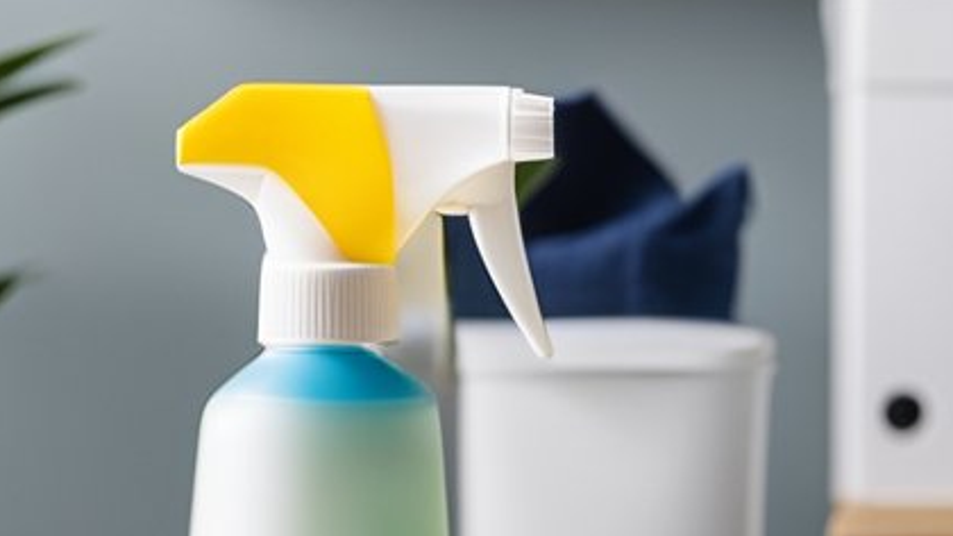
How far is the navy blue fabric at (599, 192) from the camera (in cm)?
270.0
